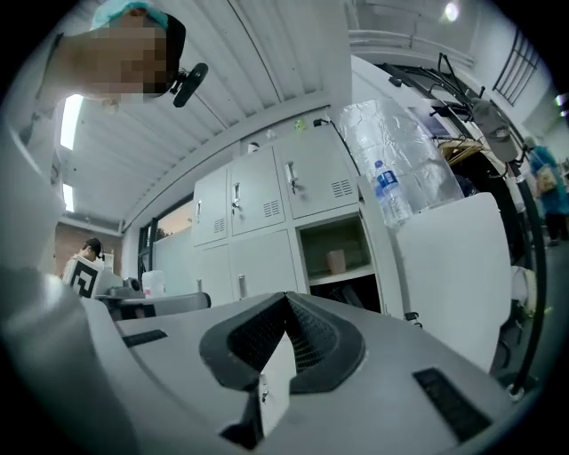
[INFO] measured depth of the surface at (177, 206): 2084 millimeters
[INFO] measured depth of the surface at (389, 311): 170 millimeters
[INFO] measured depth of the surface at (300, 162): 553 millimeters
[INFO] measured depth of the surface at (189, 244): 1699 millimeters
